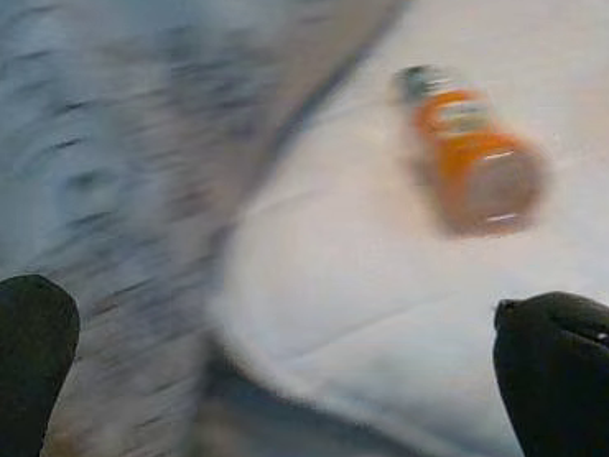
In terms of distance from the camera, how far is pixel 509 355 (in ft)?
0.325

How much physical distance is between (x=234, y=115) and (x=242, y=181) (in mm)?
39

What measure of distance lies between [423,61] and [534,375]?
0.478m

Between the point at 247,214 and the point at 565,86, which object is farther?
the point at 565,86

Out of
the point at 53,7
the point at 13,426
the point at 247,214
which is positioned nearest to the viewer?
the point at 13,426

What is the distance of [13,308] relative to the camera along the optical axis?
0.082 m

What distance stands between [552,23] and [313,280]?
1.186 ft

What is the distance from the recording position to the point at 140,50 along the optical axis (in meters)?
0.332

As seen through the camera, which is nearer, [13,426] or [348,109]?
[13,426]

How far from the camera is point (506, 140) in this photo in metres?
0.378

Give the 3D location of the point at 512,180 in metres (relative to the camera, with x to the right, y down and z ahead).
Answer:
(0.110, -0.025, 0.377)

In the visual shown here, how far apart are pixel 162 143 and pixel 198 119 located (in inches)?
1.25

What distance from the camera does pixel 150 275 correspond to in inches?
13.42

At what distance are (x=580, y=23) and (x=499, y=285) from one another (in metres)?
0.329

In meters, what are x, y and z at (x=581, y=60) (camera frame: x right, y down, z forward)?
(0.205, -0.125, 0.538)

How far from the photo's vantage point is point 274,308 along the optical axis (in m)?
0.350

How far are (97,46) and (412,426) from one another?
0.754 ft

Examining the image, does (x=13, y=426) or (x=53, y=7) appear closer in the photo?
(x=13, y=426)

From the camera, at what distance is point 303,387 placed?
330mm

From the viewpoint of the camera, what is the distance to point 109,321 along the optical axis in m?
0.314

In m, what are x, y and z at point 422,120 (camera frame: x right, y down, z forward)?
(0.068, -0.063, 0.415)

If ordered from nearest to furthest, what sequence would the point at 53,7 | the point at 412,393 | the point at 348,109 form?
1. the point at 53,7
2. the point at 412,393
3. the point at 348,109

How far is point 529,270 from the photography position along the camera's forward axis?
0.362 metres
